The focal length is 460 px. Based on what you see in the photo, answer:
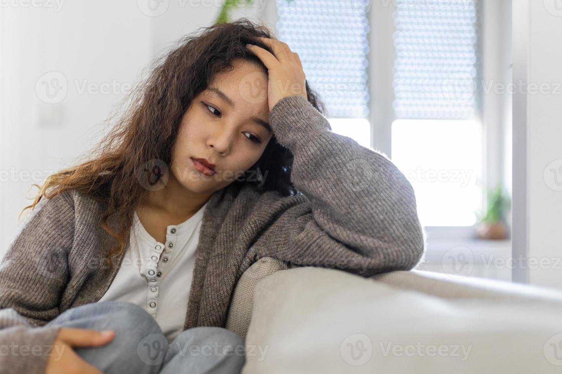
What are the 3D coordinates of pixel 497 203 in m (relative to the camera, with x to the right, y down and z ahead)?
(1.31, 0.10, 2.78)

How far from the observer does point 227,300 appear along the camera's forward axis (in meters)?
1.00

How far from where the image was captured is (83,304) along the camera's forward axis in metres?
0.95

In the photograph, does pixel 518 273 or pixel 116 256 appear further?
pixel 518 273

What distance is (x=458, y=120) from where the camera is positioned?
289 centimetres

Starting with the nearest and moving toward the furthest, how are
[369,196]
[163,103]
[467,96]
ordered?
[369,196], [163,103], [467,96]

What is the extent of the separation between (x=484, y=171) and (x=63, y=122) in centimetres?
239

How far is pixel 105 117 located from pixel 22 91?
35cm

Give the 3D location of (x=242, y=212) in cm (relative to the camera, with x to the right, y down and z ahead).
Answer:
(-9, 6, 115)

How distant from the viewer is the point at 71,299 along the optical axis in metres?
0.93

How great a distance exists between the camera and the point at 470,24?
9.34 feet

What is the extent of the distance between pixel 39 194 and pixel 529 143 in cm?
119

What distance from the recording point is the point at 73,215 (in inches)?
38.4

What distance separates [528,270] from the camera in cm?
116

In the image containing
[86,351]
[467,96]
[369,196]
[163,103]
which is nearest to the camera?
[86,351]

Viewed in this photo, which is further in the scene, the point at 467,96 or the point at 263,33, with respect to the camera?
the point at 467,96

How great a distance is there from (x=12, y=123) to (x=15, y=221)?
0.41m

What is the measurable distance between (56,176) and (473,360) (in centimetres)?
94

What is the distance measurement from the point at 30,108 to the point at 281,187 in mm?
1271

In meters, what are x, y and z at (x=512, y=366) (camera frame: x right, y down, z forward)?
(0.27, 0.21, 0.53)

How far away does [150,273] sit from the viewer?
3.35ft

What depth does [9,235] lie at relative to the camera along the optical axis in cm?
193

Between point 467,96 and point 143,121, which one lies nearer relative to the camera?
point 143,121
